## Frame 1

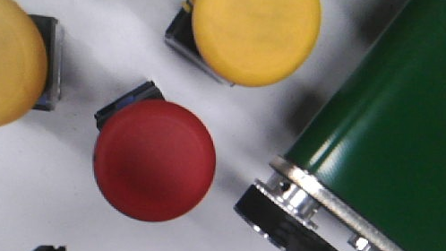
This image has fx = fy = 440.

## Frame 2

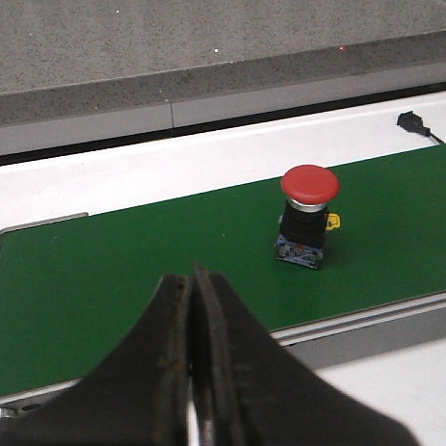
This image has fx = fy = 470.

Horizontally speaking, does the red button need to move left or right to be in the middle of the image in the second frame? left
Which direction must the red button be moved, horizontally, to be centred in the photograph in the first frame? right
